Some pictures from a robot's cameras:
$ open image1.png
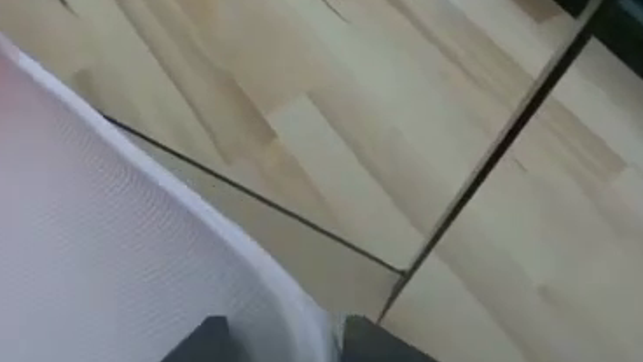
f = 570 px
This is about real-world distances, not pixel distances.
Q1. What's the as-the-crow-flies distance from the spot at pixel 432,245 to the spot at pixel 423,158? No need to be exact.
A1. 41 mm

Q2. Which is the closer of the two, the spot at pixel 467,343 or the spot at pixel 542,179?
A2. the spot at pixel 467,343

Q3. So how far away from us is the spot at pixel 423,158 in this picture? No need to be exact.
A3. 256 mm

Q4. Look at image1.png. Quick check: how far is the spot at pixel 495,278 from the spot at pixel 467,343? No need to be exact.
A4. 30 mm

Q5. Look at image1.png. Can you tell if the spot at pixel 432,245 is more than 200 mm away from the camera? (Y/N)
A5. Y

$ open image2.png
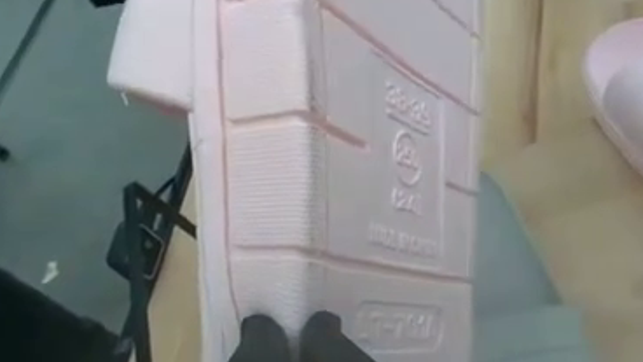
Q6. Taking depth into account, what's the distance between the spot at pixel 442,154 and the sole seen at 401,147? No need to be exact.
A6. 23 mm

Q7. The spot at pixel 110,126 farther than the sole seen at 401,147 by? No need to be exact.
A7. 1975 mm

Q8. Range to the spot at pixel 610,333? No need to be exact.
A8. 378 mm

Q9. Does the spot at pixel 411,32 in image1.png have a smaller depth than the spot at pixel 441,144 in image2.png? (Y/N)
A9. N

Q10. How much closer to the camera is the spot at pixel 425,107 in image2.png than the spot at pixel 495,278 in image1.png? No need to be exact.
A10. 79 mm

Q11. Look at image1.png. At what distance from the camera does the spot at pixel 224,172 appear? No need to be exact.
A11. 242 mm

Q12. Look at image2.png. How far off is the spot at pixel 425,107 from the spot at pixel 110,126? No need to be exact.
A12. 2141 mm

